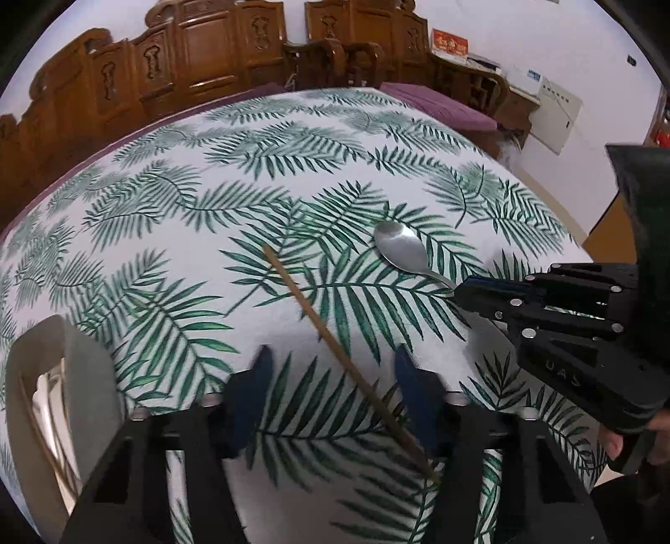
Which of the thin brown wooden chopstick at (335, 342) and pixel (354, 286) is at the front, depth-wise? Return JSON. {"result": "thin brown wooden chopstick at (335, 342)"}
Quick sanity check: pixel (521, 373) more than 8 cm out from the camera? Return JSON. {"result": true}
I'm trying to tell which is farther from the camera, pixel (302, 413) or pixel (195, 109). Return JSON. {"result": "pixel (195, 109)"}
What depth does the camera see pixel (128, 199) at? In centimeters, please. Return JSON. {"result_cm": 24}
